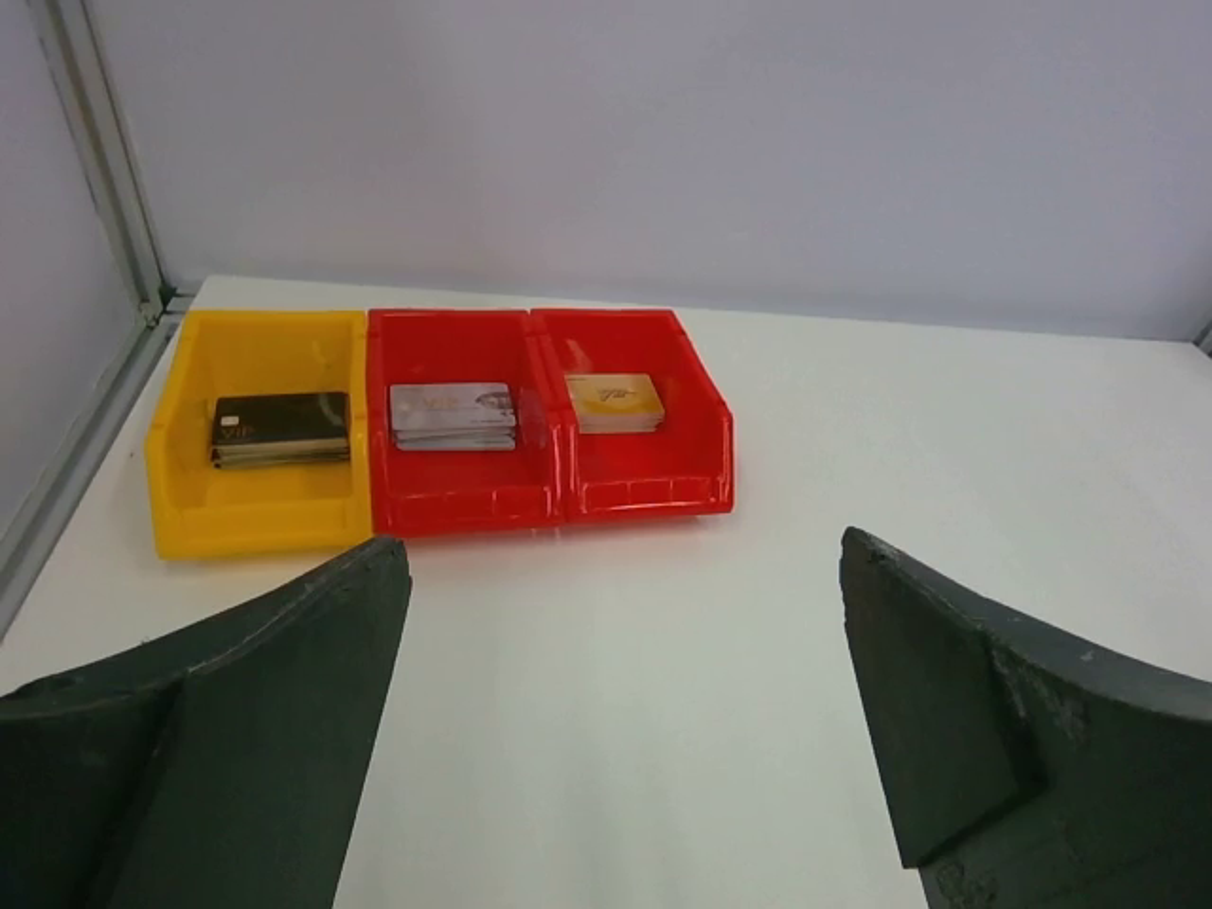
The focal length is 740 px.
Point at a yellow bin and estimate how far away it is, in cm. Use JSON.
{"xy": [300, 506], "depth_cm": 44.9}
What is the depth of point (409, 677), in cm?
42.1
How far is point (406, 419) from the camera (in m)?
0.561
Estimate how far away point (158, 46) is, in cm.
57.3
